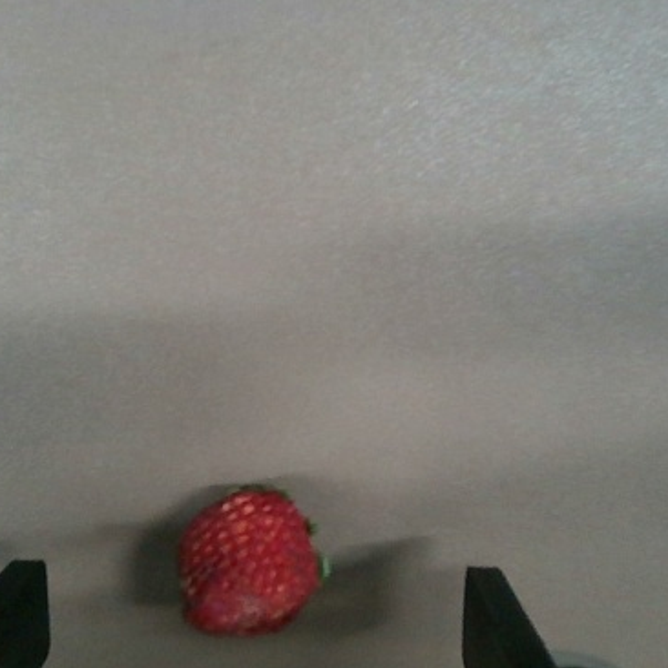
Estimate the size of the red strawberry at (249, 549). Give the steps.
Physical span ≈ 2.9 cm
Edges: (241, 487), (261, 632)
Span in pixels = √((261 − 241)² + (632 − 487)²) = 146 px
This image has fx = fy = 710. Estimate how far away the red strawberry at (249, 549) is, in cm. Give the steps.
Distance = focal length × physical span / span in pixels = 710 × 2.9 / 146 = 14.1 cm
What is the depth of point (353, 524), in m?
0.17
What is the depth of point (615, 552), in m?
0.17
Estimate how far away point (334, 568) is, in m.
0.17
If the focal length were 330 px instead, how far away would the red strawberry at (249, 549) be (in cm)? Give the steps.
Distance = focal length × physical span / span in pixels = 330 × 2.9 / 146 = 6.6 cm
